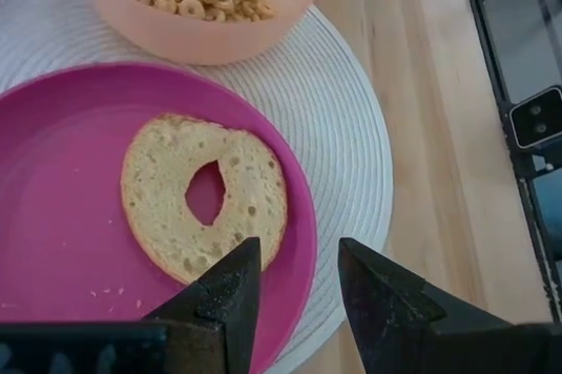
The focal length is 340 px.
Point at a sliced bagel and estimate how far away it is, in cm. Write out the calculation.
Location: (206, 194)
Endpoints: (123, 206), (284, 183)
Size in pixels = √((284 − 123)² + (206 − 183)²) = 163 px
Real size ≈ 9.2 cm
Distance = focal length × real size ÷ size in pixels = 340 × 9.2 ÷ 163 = 19.2 cm
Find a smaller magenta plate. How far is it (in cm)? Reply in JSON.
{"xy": [25, 242], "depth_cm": 17.2}
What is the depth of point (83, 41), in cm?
22.7
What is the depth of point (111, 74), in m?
0.199
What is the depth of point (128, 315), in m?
0.174
